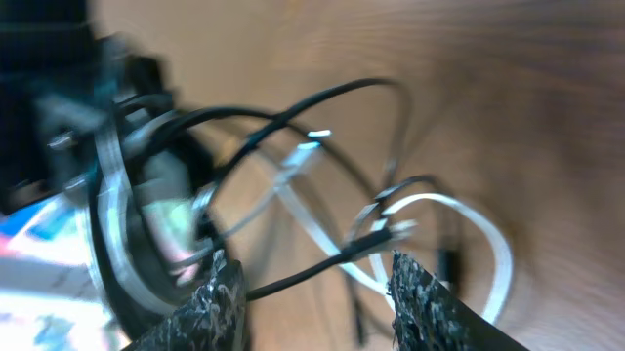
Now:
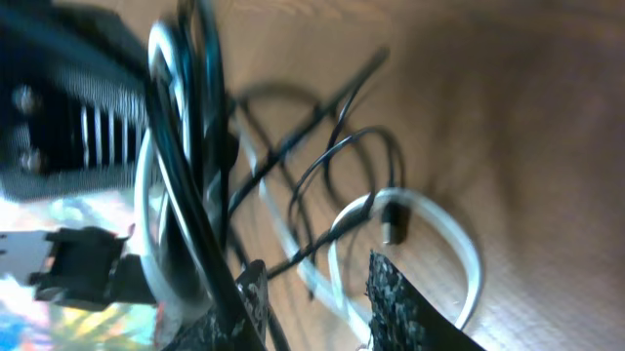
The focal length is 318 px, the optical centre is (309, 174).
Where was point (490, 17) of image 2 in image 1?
[460, 68]
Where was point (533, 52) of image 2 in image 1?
[492, 95]
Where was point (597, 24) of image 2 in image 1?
[533, 72]
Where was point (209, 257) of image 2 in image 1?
moved
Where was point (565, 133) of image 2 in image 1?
[518, 158]
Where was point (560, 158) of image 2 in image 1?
[515, 178]
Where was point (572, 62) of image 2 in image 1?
[519, 102]
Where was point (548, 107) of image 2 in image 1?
[505, 138]
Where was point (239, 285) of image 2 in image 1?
on the gripper
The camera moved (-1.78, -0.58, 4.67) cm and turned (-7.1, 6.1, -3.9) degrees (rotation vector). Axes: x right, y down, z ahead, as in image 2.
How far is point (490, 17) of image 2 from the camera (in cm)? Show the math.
Same point in image 1: (460, 68)
Lens distortion: small
Corrected for the turn = (460, 68) rotated by (7.1, -6.1, 3.9) degrees = (434, 38)
Shift in x = 434 - 490 = -56 px
Pixels from centre = 434 - 309 = 125 px
Depth = (focal length * move right - pixels from centre * move ahead) / shift = (318 * (-1.78) - 125 * 4.67) / (-56) = (-566.04 - 583.75) / (-56) = -1149.79 / (-56) = 20.5 cm
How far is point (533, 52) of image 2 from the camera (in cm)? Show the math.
Same point in image 1: (492, 95)
Lens distortion: small
Corrected for the turn = (492, 95) rotated by (7.1, -6.1, 3.9) degrees = (461, 69)
Shift in x = 461 - 533 = -72 px
Pixels from centre = 461 - 309 = 152 px
Depth = (focal length * move right - pixels from centre * move ahead) / shift = (318 * (-1.78) - 152 * 4.67) / (-72) = (-566.04 - 709.84) / (-72) = -1275.88 / (-72) = 17.7 cm
